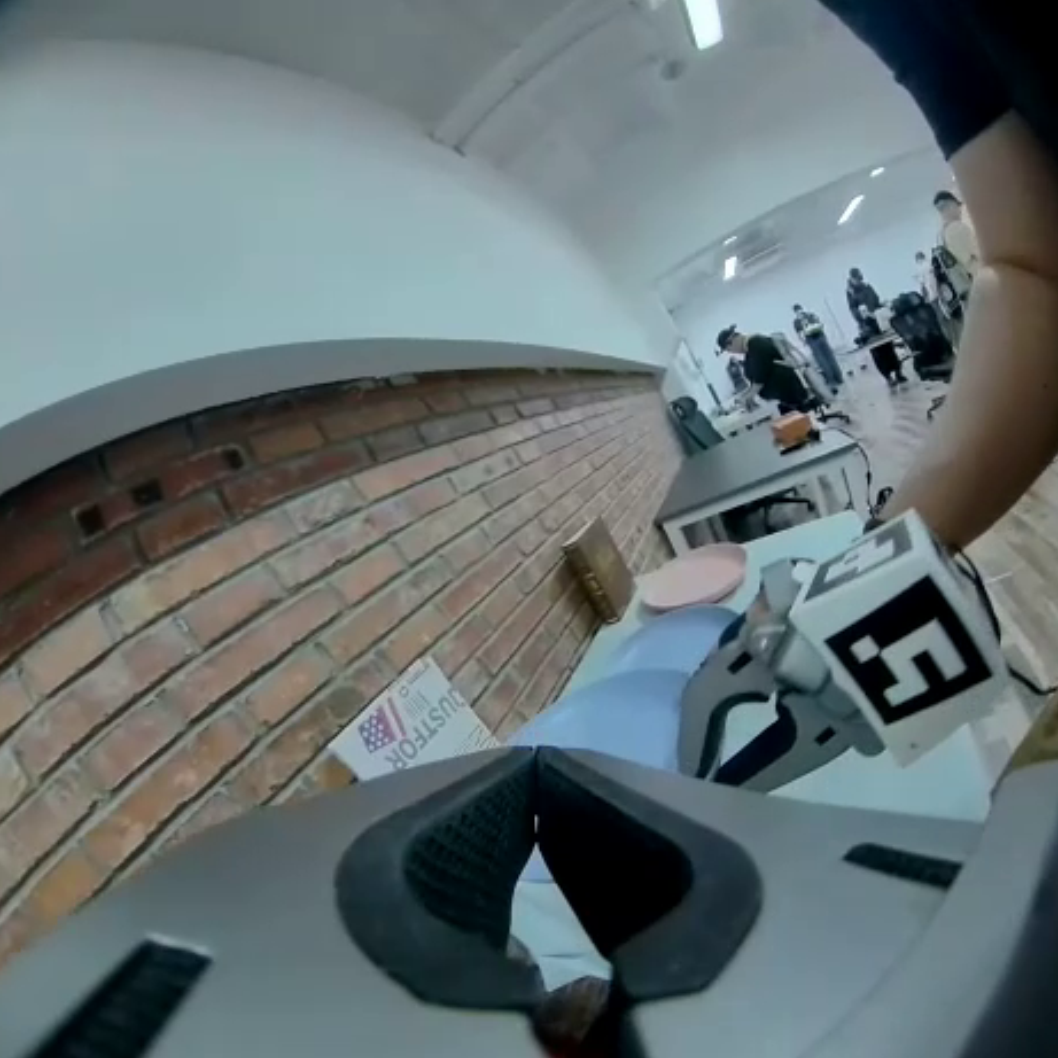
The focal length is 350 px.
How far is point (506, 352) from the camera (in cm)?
72.7
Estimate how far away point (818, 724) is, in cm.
14.7
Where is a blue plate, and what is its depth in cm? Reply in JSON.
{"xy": [675, 641], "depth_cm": 60.0}
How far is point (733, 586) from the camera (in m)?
0.636
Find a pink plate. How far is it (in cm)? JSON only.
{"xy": [705, 574], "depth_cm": 74.4}
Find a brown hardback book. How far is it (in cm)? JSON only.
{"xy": [593, 554], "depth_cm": 79.0}
